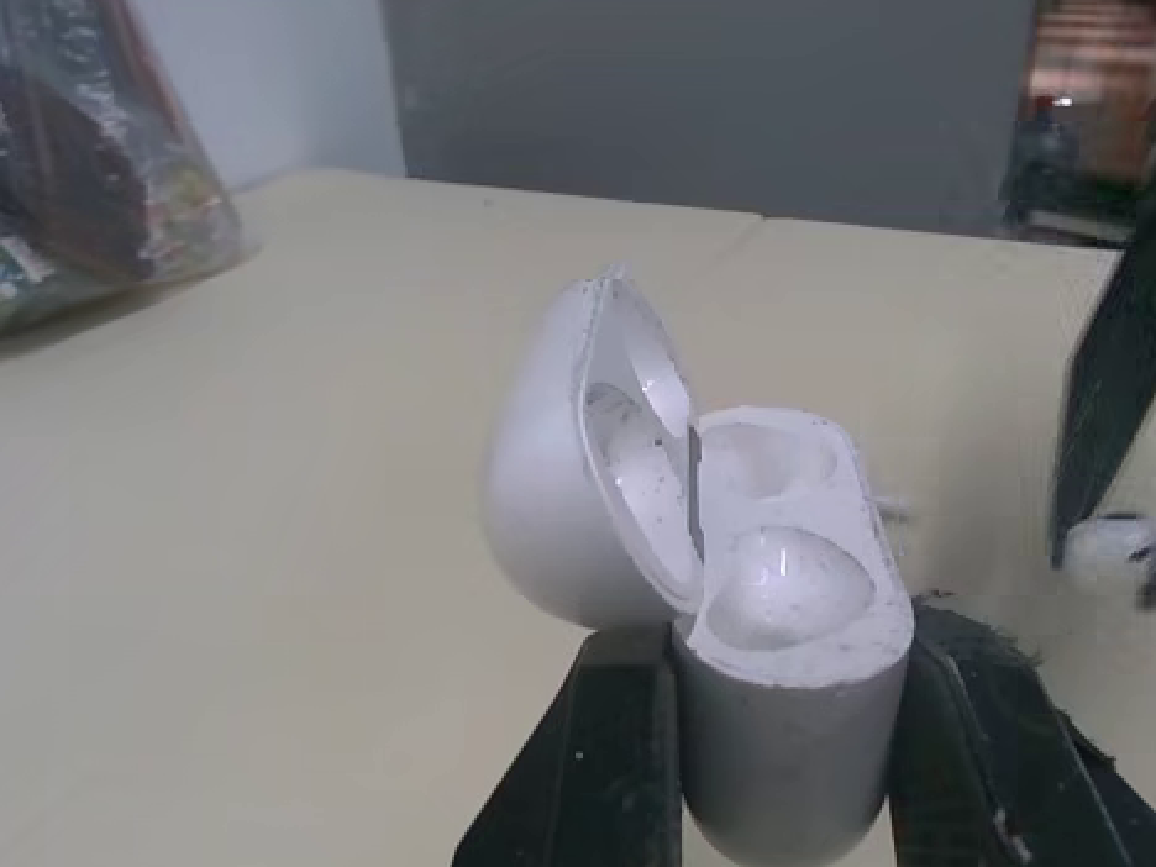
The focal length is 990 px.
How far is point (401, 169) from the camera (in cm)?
86.4
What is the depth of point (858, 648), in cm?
7.8
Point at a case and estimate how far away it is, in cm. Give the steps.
Position in the image: (762, 645)
Endpoints: (541, 329), (882, 773)
Size in pixels = sqrt((882 - 541)^2 + (773 - 329)^2) = 560 px
Real size ≈ 4.9 cm
Distance = focal length * real size / size in pixels = 990 * 4.9 / 560 = 8.7 cm
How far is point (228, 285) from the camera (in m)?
0.525
